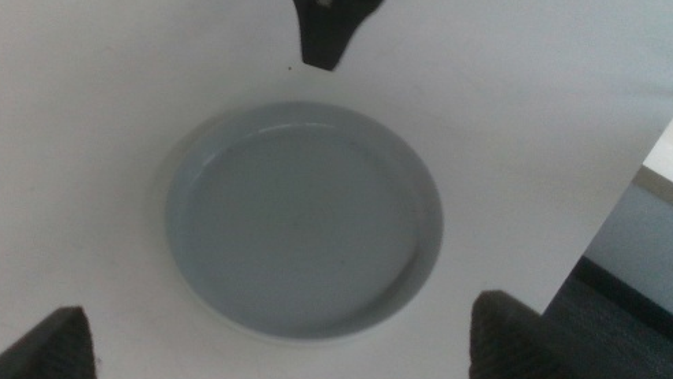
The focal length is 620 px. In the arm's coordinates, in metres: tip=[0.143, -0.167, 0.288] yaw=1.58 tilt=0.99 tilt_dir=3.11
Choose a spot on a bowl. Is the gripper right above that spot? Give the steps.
Bowl: at (304, 219)
Going straight down, the gripper lands: below the picture
Offset right in the picture ≈ 0.035 m
Offset up in the picture ≈ 0.194 m
Picture right, in the arm's axes = (cos(yaw), sin(yaw)) = (cos(1.58), sin(1.58)) = (-0.009, 1.000)
Picture up, in the arm's axes = (-sin(yaw), cos(yaw)) = (-1.000, -0.009)
Move = offset right × picture right + offset up × picture up = 0.035 × (-0.009, 1.000) + 0.194 × (-1.000, -0.009) = (-0.194, 0.033) m
Goal = tip + move = (0.143, -0.167) + (-0.194, 0.033) = (-0.051, -0.134) m
Distance to move = √((-0.194)² + 0.033²) = 0.197 m
Lined up (within 0.02 m)? 0.197 ≥ 0.02, so no
